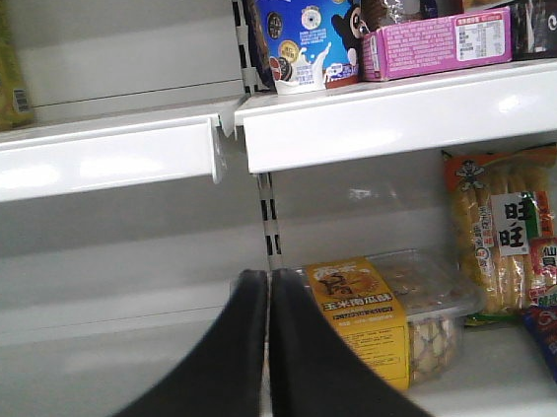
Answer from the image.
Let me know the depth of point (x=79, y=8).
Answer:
0.58 m
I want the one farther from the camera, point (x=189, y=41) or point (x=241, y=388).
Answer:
point (x=189, y=41)
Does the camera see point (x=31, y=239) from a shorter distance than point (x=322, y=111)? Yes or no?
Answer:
no
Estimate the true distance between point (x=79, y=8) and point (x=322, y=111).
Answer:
0.47 m
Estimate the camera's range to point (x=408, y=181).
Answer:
0.63 m
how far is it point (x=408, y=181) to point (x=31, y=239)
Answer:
0.50 m
